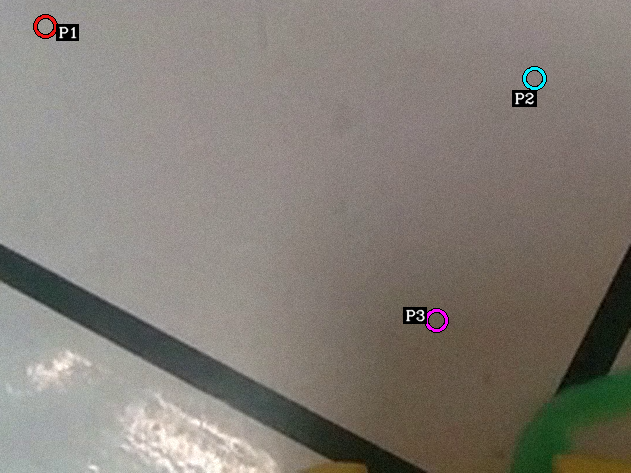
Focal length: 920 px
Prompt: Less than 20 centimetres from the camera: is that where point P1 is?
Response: Yes

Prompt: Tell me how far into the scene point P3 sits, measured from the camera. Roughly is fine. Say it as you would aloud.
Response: Ten centimetres

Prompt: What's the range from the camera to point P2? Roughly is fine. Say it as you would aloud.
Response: Nine centimetres

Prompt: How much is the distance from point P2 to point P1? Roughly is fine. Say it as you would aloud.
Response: Six centimetres

